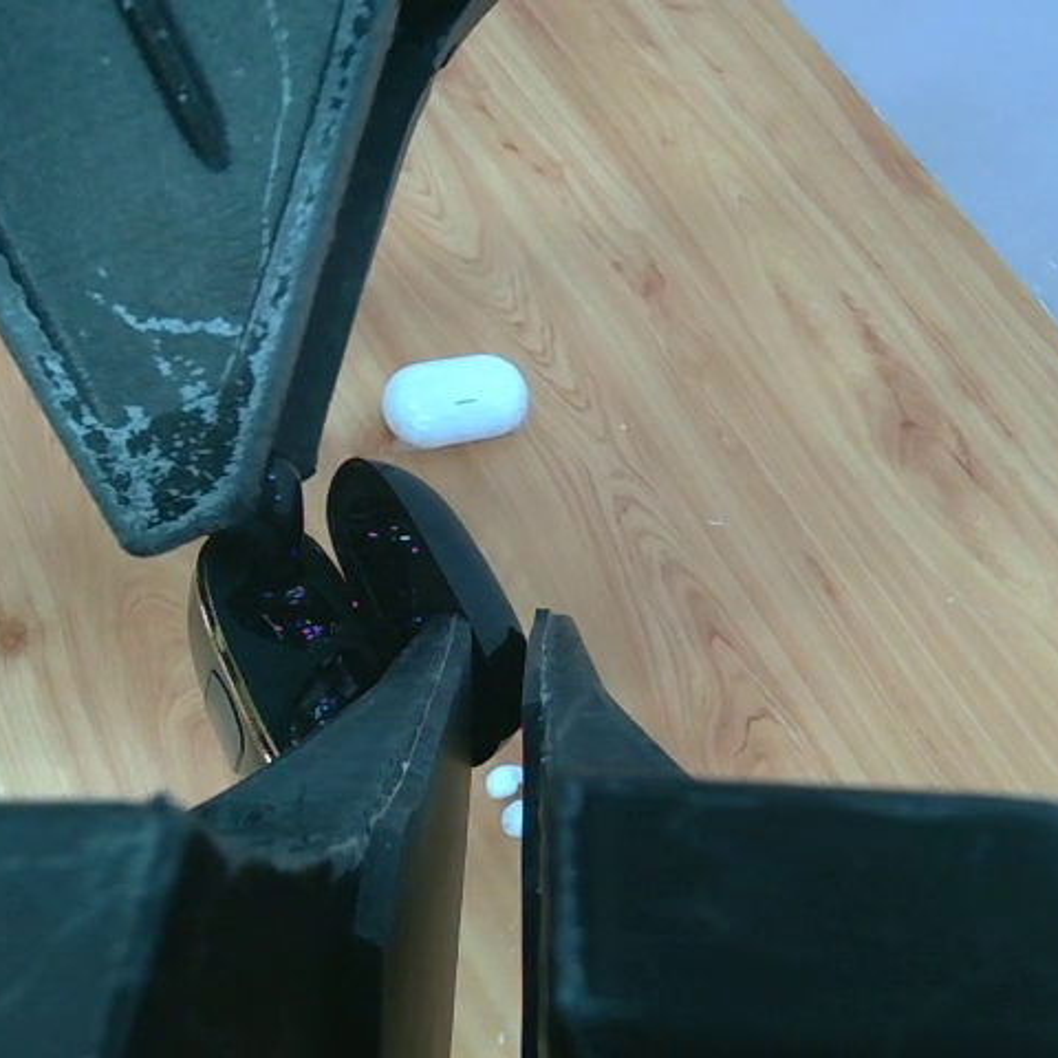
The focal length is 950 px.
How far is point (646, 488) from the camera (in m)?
0.45
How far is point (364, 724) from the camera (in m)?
0.10
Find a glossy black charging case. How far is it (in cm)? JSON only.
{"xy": [380, 554], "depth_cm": 14.8}
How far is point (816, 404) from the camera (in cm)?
50.2
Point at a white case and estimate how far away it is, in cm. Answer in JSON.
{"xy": [455, 402], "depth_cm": 42.0}
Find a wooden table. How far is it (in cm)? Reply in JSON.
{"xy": [968, 530], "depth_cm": 48.8}
